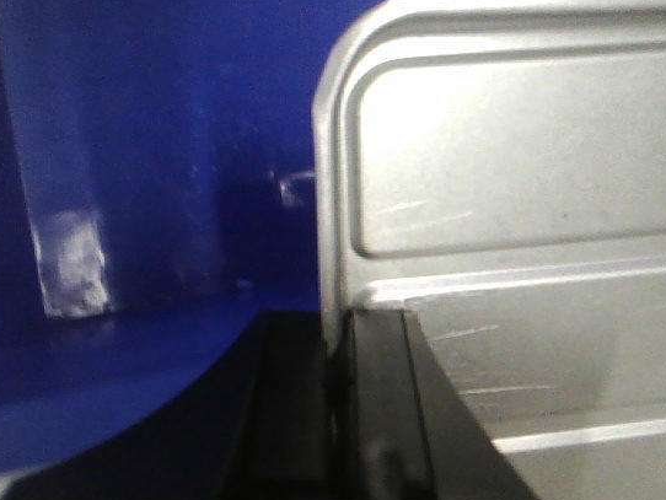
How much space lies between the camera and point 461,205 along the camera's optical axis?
0.396 ft

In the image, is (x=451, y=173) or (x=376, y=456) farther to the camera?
(x=451, y=173)

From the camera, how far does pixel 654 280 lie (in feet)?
0.436

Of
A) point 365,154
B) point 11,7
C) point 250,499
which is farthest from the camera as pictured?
point 11,7

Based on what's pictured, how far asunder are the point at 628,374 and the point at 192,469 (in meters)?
0.110

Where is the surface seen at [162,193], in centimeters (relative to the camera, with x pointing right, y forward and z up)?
(-8.9, 31.3, 2.9)

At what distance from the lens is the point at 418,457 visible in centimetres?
7.2

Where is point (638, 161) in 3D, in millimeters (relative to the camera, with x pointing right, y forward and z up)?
(63, 126, 18)

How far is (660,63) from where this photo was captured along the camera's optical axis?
0.401ft

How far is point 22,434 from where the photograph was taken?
5.99 inches

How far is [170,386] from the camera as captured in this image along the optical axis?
170 millimetres

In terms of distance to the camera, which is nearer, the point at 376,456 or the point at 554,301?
the point at 376,456

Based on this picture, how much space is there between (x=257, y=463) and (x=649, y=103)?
105mm

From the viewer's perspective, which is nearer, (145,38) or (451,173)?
(451,173)

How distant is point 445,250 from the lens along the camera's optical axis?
12.4cm

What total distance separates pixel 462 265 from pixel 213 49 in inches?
9.29

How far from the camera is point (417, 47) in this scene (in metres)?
0.112

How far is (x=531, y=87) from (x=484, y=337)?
52 millimetres

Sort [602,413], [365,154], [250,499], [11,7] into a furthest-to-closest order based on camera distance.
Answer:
1. [11,7]
2. [602,413]
3. [365,154]
4. [250,499]

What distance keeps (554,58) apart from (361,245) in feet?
0.171

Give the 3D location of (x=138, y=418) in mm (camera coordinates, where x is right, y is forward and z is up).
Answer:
(-53, 168, -46)

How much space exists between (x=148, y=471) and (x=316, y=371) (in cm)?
3.6

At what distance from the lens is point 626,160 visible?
12.5 cm
